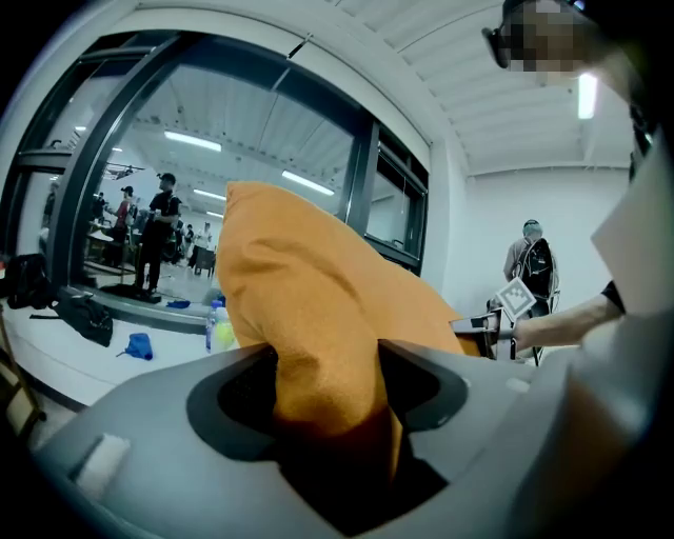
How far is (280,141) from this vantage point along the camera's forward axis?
7.464 feet

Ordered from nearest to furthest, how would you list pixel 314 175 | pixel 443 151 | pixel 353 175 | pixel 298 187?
pixel 353 175
pixel 443 151
pixel 314 175
pixel 298 187

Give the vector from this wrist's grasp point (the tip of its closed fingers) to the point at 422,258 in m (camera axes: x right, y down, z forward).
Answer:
(0.882, -0.145, 1.374)

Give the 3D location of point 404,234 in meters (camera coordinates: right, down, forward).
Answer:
(0.768, -0.365, 1.634)

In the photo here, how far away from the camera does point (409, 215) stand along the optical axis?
1.623m

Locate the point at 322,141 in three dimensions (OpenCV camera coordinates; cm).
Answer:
(-19.6, -209.6, 223.1)

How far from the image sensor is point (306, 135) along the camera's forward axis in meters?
2.112

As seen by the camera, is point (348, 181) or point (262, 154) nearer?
point (348, 181)

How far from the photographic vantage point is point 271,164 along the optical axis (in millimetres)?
2777

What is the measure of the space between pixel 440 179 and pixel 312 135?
203.4 centimetres

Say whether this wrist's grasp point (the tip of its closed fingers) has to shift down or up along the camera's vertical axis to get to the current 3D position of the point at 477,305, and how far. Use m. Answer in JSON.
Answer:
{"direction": "down", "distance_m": 0.456}

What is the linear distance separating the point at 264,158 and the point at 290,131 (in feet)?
3.143

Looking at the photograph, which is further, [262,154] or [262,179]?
[262,179]

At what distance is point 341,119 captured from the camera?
3.459 ft

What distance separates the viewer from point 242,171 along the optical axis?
10.662 ft

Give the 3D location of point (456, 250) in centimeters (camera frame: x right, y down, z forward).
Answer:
(130.4, -18.8, 145.5)

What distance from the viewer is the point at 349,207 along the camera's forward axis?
1073mm

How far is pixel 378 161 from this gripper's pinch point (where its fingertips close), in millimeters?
1480

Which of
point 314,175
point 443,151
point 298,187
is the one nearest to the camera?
point 443,151

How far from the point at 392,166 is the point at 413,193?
45.7 centimetres

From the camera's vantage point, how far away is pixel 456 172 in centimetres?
152.8

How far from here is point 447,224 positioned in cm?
132.8

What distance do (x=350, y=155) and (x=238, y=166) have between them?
133.30 inches

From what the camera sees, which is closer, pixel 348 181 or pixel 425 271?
pixel 348 181

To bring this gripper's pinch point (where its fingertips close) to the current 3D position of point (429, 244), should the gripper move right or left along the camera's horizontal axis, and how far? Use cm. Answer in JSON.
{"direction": "right", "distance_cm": 93.9}

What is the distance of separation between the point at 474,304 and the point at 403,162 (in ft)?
6.467

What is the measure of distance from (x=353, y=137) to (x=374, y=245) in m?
1.034
